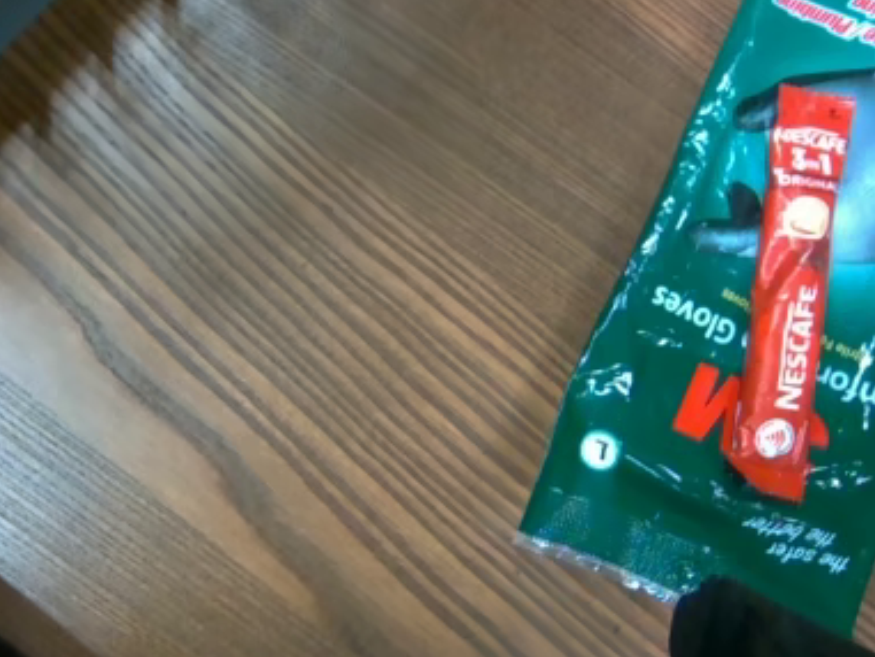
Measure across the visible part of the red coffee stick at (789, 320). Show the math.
Physical size ≈ 15.5 cm
Endpoints: (763, 492), (824, 94)
Size in pixels = √((824 - 763)² + (492 - 94)²) = 403 px
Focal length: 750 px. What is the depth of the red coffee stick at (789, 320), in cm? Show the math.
Distance from the camera = focal length · physical size / size in pixels = 750 · 15.5 / 403 = 28.8 cm
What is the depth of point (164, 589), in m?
0.30
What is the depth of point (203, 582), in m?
0.30
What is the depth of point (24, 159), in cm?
30.1
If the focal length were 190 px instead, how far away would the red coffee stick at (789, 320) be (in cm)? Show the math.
Distance from the camera = focal length · physical size / size in pixels = 190 · 15.5 / 403 = 7.3 cm
